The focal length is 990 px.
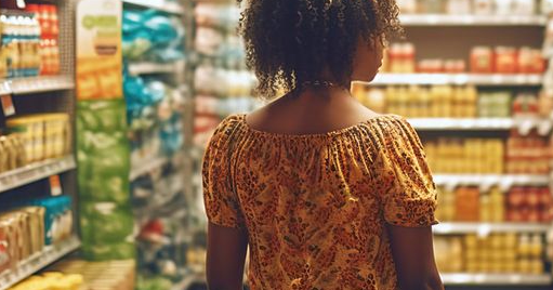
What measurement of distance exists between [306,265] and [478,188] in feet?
17.2

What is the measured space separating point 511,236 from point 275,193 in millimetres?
5219

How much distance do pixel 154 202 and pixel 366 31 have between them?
4.21 meters

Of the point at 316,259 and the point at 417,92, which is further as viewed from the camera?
the point at 417,92

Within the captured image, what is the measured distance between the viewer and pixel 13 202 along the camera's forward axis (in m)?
4.54

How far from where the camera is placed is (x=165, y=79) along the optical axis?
22.2 ft

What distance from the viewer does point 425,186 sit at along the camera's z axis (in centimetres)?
209

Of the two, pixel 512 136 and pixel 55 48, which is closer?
pixel 55 48

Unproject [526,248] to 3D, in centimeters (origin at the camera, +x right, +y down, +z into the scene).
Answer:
(178, 74, 702)

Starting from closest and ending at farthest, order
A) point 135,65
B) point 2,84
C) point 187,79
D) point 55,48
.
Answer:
point 2,84 → point 55,48 → point 135,65 → point 187,79

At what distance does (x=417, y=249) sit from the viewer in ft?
6.83

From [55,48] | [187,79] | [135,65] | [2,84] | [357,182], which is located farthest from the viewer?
[187,79]

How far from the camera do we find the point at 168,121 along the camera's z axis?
640 cm

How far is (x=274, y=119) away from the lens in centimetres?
215

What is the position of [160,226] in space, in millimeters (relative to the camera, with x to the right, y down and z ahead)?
(-735, 518, 6277)

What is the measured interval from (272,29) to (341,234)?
18.0 inches

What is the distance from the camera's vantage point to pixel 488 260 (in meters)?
7.08

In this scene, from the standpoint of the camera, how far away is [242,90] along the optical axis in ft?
23.3

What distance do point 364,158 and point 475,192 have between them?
517cm

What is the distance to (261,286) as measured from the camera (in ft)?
7.24

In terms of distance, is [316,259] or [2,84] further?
[2,84]

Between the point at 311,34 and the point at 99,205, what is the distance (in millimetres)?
3047

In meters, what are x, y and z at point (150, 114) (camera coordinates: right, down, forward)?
(-0.74, -0.18, 5.82)
